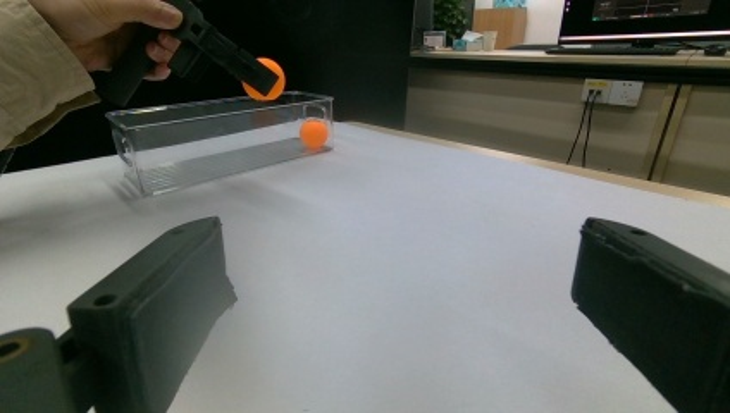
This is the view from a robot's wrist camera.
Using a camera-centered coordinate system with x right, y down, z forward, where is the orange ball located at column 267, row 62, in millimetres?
(-90, -136, 349)
